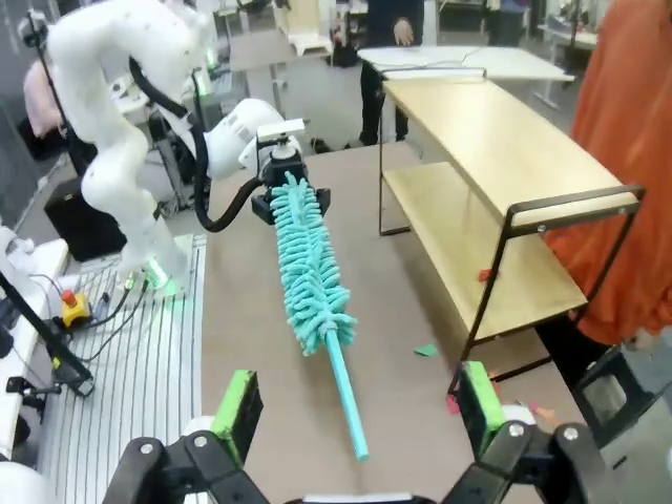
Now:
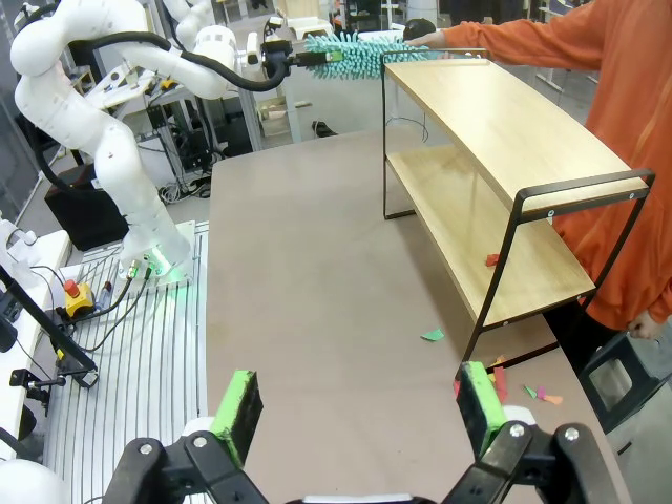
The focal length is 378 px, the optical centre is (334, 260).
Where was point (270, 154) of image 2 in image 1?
hidden
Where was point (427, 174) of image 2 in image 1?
[422, 191]
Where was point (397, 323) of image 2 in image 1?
[391, 338]
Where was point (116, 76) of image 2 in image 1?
[117, 87]
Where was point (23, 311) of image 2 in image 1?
[21, 319]
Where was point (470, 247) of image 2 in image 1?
[463, 263]
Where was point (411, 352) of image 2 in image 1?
[404, 366]
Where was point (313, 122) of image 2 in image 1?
[311, 139]
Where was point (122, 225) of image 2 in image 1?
[120, 236]
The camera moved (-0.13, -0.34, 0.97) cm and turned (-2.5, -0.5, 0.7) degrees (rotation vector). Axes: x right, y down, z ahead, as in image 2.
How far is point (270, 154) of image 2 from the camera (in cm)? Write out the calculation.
Match in image 1: hidden, so can't triangulate
Depth by eye ≈ 104.8 cm
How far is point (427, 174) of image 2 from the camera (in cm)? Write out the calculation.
Match in image 1: (422, 191)
Lens distortion: small
Without the rotation = (422, 191) rotated by (2.5, 0.5, -0.7) degrees = (425, 173)
Parallax in x = 425 − 427 = -2 px, too small to triangulate
Depth by eye ≈ 64.2 cm
